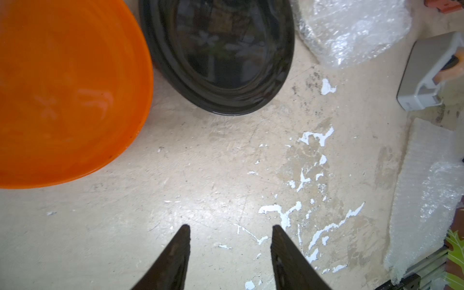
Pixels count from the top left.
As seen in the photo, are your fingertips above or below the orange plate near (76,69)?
Below
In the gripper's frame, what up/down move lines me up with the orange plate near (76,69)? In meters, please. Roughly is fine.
up: 0.08
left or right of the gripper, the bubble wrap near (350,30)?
right
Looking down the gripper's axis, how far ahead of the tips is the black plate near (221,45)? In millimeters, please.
121
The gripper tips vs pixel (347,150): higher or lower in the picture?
Lower
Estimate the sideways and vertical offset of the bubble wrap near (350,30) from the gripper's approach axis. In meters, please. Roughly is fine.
right: 0.13, then up: 0.11
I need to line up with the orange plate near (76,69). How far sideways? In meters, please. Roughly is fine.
left: 0.11
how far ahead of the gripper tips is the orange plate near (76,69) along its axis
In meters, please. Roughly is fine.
0.07
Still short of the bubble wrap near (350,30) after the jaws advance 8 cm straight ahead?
Yes
